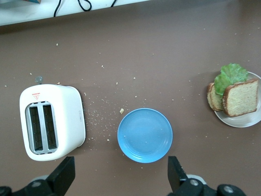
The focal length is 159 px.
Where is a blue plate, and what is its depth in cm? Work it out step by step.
Position in the image: (145, 135)
Edges: (117, 136), (172, 136)
Size in pixels = 172 − 117 = 55 px
True size ≈ 20.0 cm
Depth = focal length × true size ÷ size in pixels = 159 × 20.0 ÷ 55 = 57.8 cm
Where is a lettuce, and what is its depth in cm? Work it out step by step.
Position in the image: (230, 75)
Edges: (215, 87), (242, 67)
Size in pixels = √((242 − 215)² + (87 − 67)²) = 34 px
True size ≈ 11.5 cm
Depth = focal length × true size ÷ size in pixels = 159 × 11.5 ÷ 34 = 53.8 cm
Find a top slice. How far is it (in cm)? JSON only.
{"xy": [240, 98], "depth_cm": 50.7}
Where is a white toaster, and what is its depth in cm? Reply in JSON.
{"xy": [52, 121], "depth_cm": 46.3}
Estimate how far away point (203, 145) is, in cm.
57.6
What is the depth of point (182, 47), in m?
0.58
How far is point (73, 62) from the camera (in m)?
0.60
